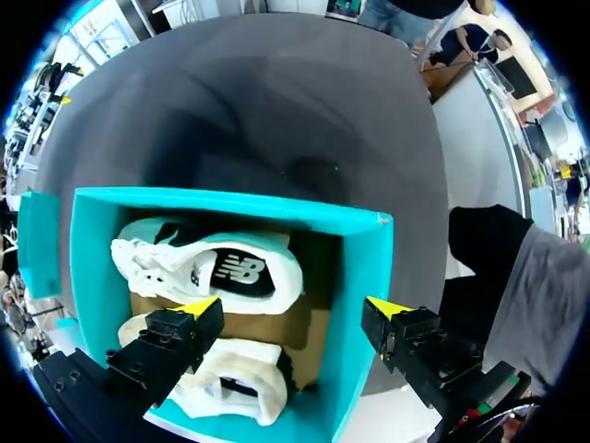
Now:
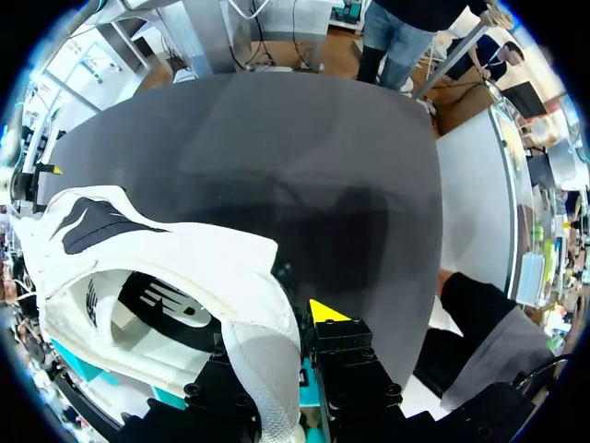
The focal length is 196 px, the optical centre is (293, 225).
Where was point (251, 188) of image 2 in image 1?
[249, 60]
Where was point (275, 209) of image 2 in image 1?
[267, 70]
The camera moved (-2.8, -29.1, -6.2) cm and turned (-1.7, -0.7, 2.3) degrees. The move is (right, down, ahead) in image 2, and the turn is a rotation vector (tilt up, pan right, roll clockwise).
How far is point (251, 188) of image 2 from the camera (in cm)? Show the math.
Match in image 1: (249, 60)
Lens distortion: too large to triangulate
Estimated depth ~ 35.2 cm
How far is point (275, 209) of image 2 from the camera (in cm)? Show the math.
Match in image 1: (267, 70)
Lens distortion: too large to triangulate
Estimated depth ~ 35.3 cm
